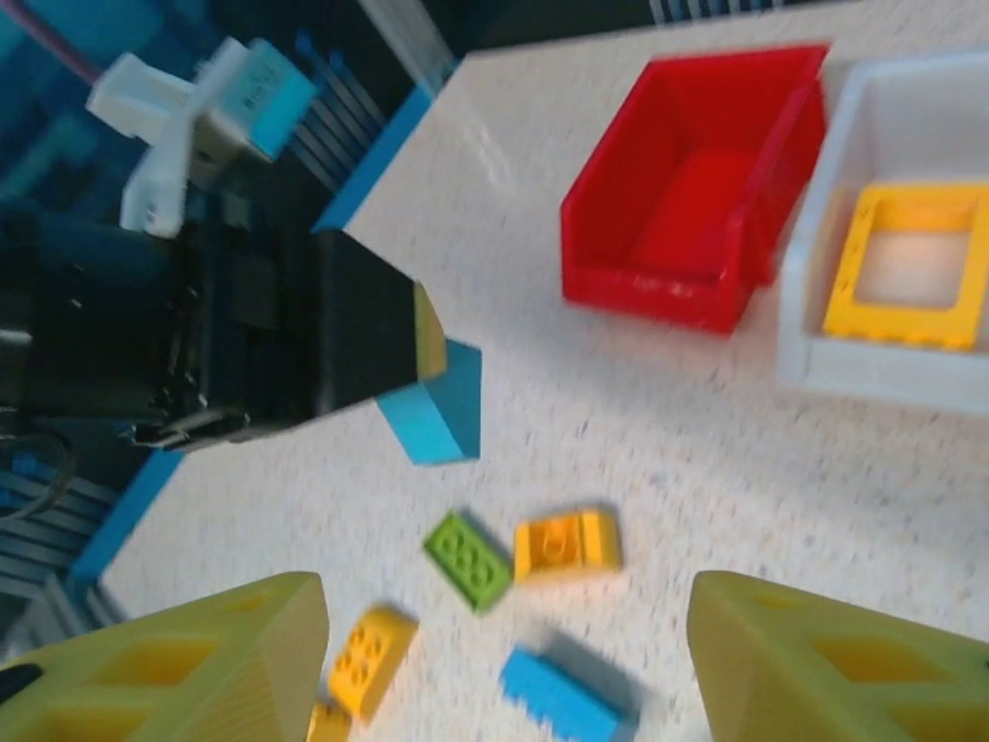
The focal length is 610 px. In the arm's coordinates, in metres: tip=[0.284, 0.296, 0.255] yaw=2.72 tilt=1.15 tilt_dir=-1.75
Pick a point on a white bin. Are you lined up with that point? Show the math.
White bin: pixel (912, 116)
Where the gripper would land if lowered vertically: (759, 738)
Error right in the image ≈ 0.163 m
Error up in the image ≈ 0.290 m
Image right, in the arm's axes = (cos(yaw), sin(yaw)) = (cos(2.72), sin(2.72)) = (-0.912, 0.409)
Image up, in the arm's axes = (-sin(yaw), cos(yaw)) = (-0.409, -0.912)
Move = error right × image right + error up × image up = 0.163 × (-0.912, 0.409) + 0.290 × (-0.409, -0.912) = (-0.267, -0.198) m
Target = tip + move = (0.284, 0.296) + (-0.267, -0.198) = (0.017, 0.098) m
Length of the move = √((-0.267)² + (-0.198)²) = 0.332 m
Lined up (within 0.02 m)? 0.332 ≥ 0.02, so no
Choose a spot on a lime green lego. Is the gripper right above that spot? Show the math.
Lime green lego: pixel (465, 557)
Where the gripper would land if lowered vertically: (759, 738)
Error right in the image ≈ -0.148 m
Error up in the image ≈ 0.105 m
Image right, in the arm's axes = (cos(yaw), sin(yaw)) = (cos(2.72), sin(2.72)) = (-0.912, 0.409)
Image up, in the arm's axes = (-sin(yaw), cos(yaw)) = (-0.409, -0.912)
Move = error right × image right + error up × image up = -0.148 × (-0.912, 0.409) + 0.105 × (-0.409, -0.912) = (0.092, -0.156) m
Target = tip + move = (0.284, 0.296) + (0.092, -0.156) = (0.376, 0.140) m
Length of the move = √(0.092² + (-0.156)²) = 0.181 m
Lined up (within 0.02 m)? 0.181 ≥ 0.02, so no
